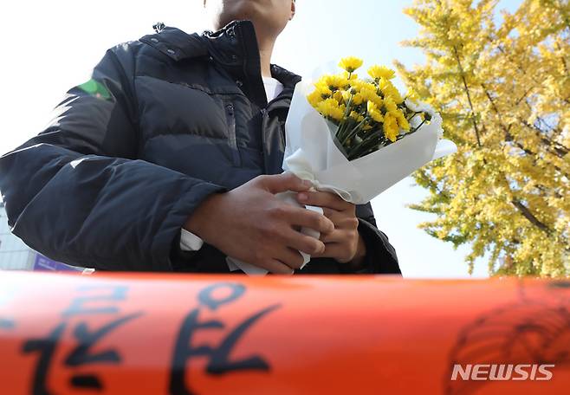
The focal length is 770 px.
How long does the bouquet stem wrap measure from end to end?
A) 341 millimetres B) 171 millimetres
Answer:
A
How long does the flower bouquet located at column 357, row 137 measure from end to end?
A) 213 millimetres B) 347 millimetres
Answer:
B
